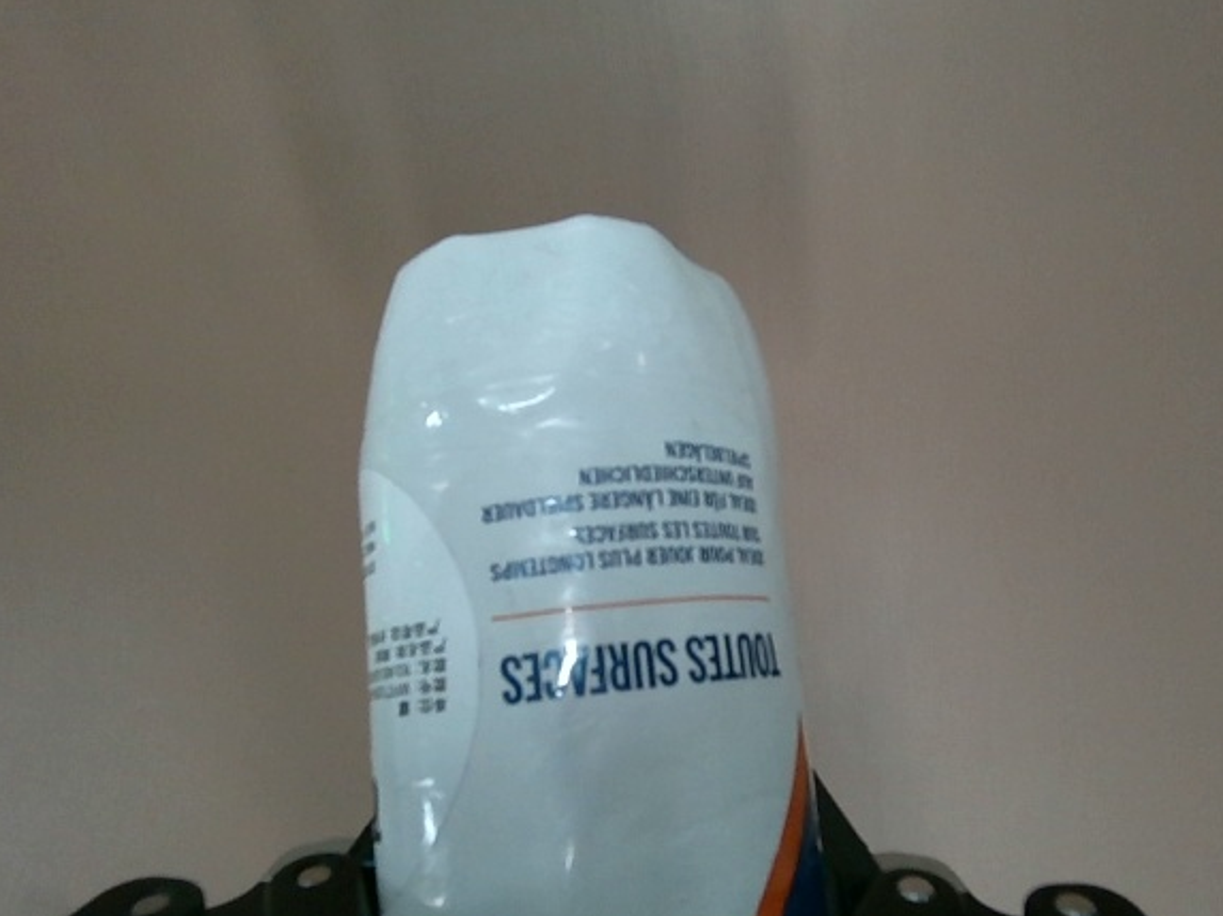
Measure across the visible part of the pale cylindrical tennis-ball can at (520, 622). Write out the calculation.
True span ≈ 6.6 cm
Opposite edges: (368, 629), (788, 611)
Span in the image = sqrt((788 - 368)^2 + (629 - 611)^2) = 420 px
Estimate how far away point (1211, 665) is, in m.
0.28
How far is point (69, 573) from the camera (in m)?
0.30
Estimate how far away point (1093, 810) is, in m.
0.30
